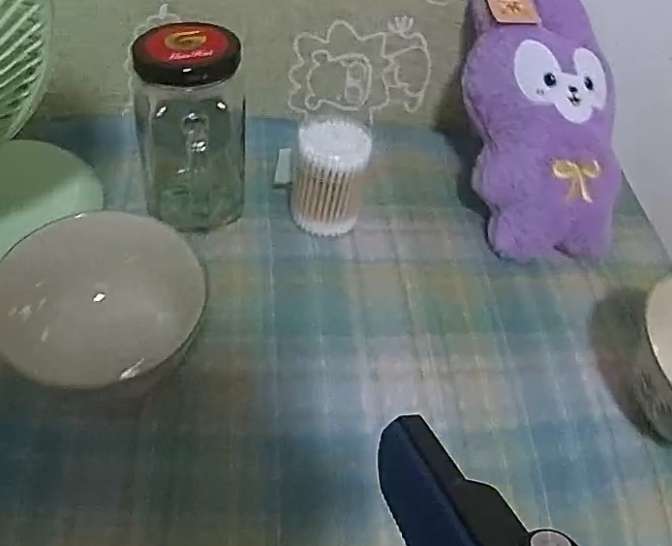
> How far does the camera sit from the point at (205, 217) (cm)? Roughly is fine. Digits only.
42
> camera to the point at (166, 476) distance pls
Measure in cm. Roughly is fine. Digits only.
31
> Find out if the point at (26, 295) is farther than 59 cm from the camera
nope
> From the camera's viewpoint, is the point at (296, 435) closer in than the point at (579, 178)?
yep
> In this picture, how far from the camera is the point at (532, 16) (cm)? Roughly is fine. Digits only.
42
> Estimate how far from the lens the point at (573, 400) is. Measure in cm. Roughly is fine. Digits only.
38
> Please determine how far apart the point at (26, 295) and the point at (296, 435) are. Measure in cm. Roughly is fine. Digits only.
18
